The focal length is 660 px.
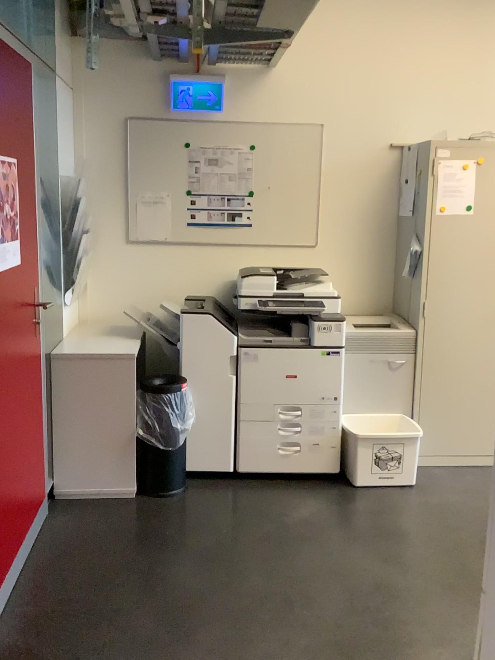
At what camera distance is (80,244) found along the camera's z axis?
150 inches

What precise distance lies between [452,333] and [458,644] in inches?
73.6

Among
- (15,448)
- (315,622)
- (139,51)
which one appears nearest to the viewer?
(315,622)

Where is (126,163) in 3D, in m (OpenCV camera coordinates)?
(-0.73, -1.01, 3.97)

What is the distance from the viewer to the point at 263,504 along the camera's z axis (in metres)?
3.42

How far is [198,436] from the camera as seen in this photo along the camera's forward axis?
3672mm

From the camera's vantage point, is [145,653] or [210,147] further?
[210,147]

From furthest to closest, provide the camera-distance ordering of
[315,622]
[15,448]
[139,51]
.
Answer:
[139,51]
[15,448]
[315,622]

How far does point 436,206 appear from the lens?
3.64 m

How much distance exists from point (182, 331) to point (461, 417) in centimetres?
173

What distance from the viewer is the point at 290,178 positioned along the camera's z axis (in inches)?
160

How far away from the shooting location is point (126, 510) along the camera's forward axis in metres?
3.30

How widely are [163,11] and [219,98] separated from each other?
1.22 metres

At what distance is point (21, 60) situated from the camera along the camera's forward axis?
8.56 ft

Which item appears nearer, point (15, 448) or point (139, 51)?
point (15, 448)

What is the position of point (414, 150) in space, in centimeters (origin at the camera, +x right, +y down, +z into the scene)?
(104, -111, 406)

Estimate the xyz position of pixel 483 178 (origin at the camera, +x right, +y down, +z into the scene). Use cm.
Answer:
(132, -85, 368)

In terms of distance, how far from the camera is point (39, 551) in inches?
113

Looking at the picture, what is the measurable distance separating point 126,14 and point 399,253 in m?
2.24

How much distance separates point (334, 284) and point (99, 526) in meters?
2.06

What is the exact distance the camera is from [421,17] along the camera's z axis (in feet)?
12.9

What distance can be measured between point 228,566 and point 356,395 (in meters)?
1.42

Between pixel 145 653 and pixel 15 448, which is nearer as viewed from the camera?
pixel 145 653
